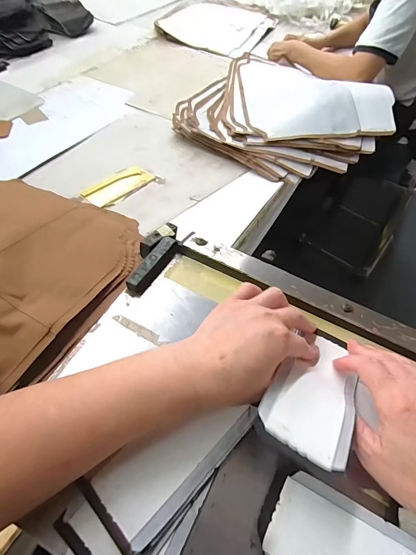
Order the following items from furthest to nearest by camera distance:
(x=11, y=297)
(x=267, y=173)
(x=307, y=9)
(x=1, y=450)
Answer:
(x=307, y=9) > (x=267, y=173) > (x=11, y=297) > (x=1, y=450)

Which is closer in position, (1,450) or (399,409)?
(1,450)

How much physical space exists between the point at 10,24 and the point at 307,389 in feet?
4.121

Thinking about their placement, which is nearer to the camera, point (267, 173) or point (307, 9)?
point (267, 173)

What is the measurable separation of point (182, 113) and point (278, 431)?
764 mm

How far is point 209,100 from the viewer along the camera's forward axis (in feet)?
2.696

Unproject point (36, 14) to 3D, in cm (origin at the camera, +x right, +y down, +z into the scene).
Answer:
(-53.6, -82.1, 103.6)

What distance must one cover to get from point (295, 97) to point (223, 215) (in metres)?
0.384

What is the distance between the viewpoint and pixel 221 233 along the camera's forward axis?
589 mm

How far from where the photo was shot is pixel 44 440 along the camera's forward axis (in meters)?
0.214

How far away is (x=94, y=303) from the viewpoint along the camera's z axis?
17.93 inches

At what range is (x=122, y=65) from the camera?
1.021 meters

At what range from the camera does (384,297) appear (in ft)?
5.685

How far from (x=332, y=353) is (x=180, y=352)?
17.2 cm

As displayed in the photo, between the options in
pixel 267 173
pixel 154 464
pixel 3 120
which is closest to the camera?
pixel 154 464

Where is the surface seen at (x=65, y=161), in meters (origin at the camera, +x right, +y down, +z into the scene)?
(-0.306, -0.248, 0.712)

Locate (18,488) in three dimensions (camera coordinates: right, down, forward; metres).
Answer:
(-0.125, 0.139, 0.218)

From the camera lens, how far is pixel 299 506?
0.253 meters

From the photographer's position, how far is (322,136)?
2.337 ft

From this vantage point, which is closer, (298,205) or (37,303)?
(37,303)

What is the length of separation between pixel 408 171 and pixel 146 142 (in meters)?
1.060

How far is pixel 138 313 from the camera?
35.1 centimetres

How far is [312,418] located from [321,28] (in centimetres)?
162.6
